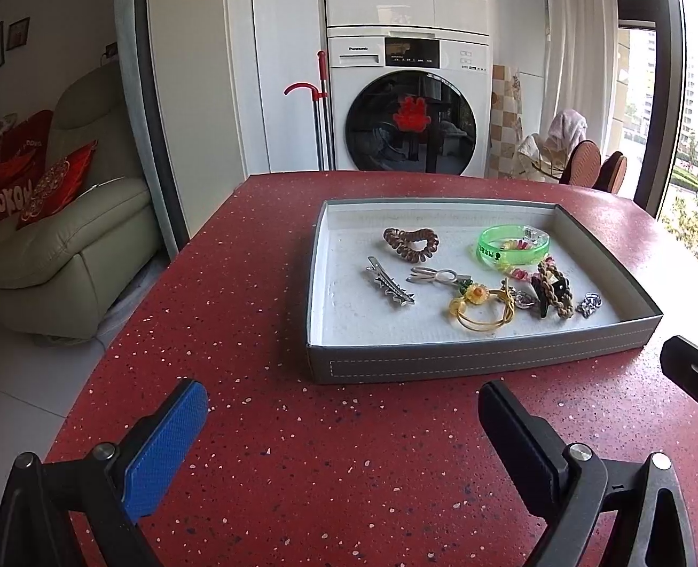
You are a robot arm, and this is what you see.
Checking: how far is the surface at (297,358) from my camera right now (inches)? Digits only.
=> 8.8
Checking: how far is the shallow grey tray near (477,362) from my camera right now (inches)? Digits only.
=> 7.6
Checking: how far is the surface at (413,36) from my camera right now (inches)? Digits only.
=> 35.4
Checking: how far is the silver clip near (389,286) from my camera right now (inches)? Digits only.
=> 10.6
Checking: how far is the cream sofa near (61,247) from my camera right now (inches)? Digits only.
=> 24.1
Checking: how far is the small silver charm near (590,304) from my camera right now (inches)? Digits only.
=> 9.2
